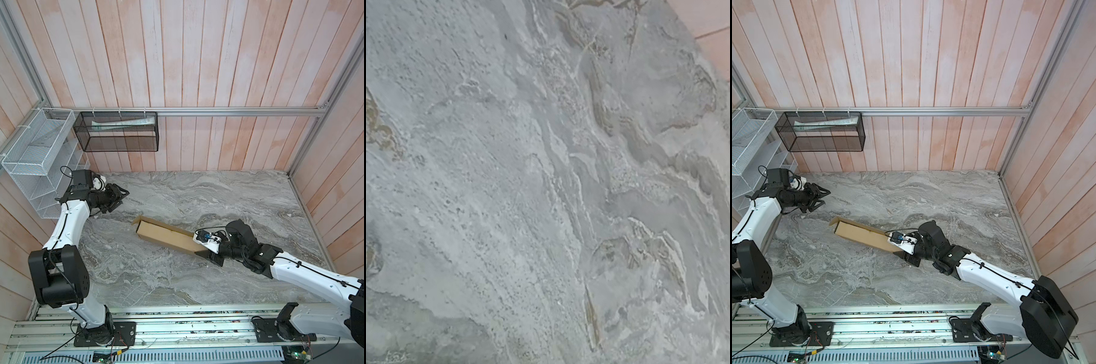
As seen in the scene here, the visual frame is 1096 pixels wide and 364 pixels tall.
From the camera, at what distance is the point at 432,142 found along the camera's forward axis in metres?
0.297

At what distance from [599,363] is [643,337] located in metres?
0.062

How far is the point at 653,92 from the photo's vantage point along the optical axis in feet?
1.508

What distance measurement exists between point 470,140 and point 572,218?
0.335 ft

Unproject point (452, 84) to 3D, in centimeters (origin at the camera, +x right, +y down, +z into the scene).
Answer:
(-5.5, -5.1, 30.9)

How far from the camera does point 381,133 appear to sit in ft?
0.905

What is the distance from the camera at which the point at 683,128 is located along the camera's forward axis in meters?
0.496

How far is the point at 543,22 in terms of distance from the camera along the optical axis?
36.6 cm

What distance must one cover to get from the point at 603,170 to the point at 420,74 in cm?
16.8

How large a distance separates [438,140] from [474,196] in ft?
0.127

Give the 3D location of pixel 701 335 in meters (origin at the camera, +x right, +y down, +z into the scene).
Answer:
(0.164, 0.155, 0.513)

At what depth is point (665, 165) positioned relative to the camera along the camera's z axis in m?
0.470

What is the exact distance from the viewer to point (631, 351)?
0.423 metres

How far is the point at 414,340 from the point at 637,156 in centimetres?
24.3

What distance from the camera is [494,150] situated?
1.079ft

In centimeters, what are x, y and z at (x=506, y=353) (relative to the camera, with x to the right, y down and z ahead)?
(-2.8, 10.8, 32.6)

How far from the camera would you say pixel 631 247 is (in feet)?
1.412
